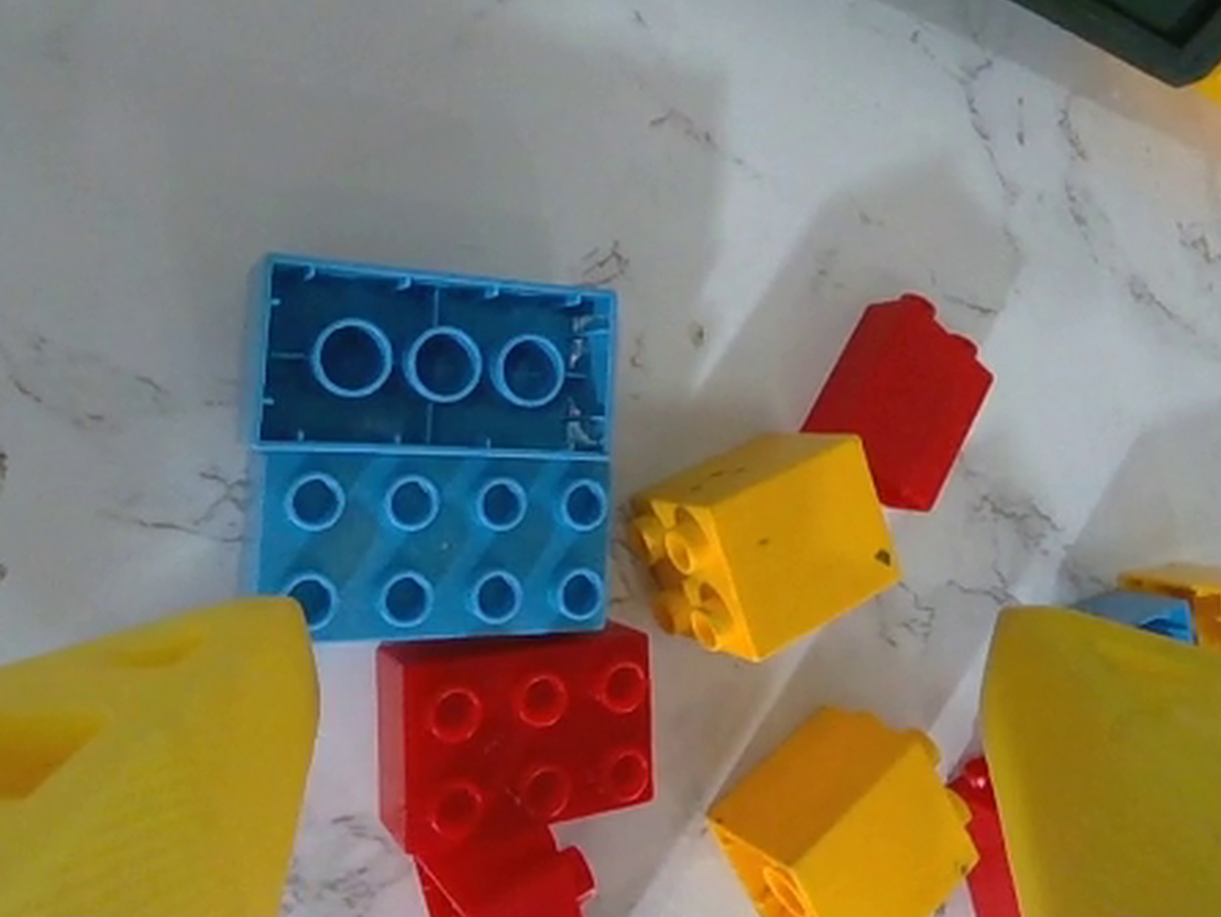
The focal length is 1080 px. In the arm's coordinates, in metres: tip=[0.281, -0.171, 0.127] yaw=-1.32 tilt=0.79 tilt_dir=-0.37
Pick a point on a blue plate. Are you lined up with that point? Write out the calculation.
Blue plate: at (436, 436)
Spot straight below the gripper: (365, 548)
Error right in the image ≈ 0.012 m
Error up in the image ≈ 0.019 m
Image right, in the arm's axes = (cos(yaw), sin(yaw)) = (cos(-1.32), sin(-1.32)) = (0.248, -0.969)
Image up, in the arm's axes = (-sin(yaw), cos(yaw)) = (0.969, 0.248)
Move = error right × image right + error up × image up = 0.012 × (0.248, -0.969) + 0.019 × (0.969, 0.248) = (0.021, -0.007) m
New position = tip + move = (0.281, -0.171) + (0.021, -0.007) = (0.302, -0.178) m
Length of the move = √(0.021² + (-0.007)²) = 0.022 m
Lined up (within 0.02 m)? 0.022 ≥ 0.02, so no
